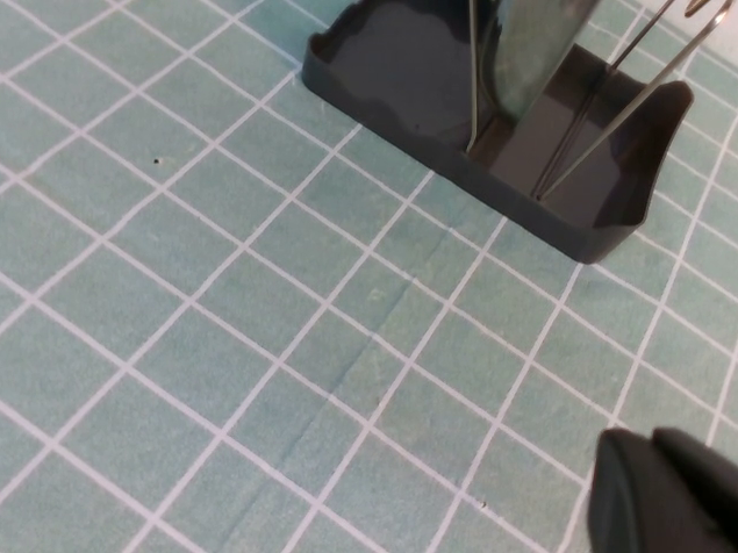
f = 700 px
depth at the surface at (258, 70) (millimetres)	394
est. distance the surface at (466, 396) to the surface at (463, 435) (millimetres)	19
rack visible	Y
